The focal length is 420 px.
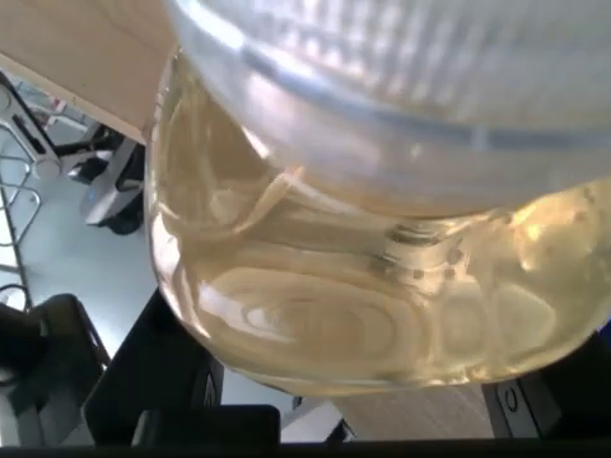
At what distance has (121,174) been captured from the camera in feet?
5.770

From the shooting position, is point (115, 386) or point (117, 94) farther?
point (117, 94)

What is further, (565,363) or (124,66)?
(124,66)

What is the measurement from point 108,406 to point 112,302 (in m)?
2.031

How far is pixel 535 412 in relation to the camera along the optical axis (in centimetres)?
7.3

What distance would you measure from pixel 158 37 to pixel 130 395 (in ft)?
2.234

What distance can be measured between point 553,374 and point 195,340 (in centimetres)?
6.5

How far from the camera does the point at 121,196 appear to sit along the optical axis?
178.9 cm

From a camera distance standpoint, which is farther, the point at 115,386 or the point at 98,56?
the point at 98,56

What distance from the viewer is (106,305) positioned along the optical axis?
74.96 inches

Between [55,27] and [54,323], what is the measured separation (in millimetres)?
399

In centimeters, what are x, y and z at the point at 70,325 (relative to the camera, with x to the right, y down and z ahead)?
(-30.6, 12.5, 53.7)

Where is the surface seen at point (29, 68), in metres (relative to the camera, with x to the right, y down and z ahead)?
(-0.382, -0.223, 0.566)

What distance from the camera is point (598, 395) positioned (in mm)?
69

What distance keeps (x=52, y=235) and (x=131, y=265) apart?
91.0cm

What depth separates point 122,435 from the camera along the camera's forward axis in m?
0.068

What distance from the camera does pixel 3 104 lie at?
1.496 metres

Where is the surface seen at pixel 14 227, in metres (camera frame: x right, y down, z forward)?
(-1.981, -0.013, 2.790)

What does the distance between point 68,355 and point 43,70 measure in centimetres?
39.4

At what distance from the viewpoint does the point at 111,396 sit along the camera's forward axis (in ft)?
0.230

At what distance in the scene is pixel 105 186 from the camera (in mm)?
1787
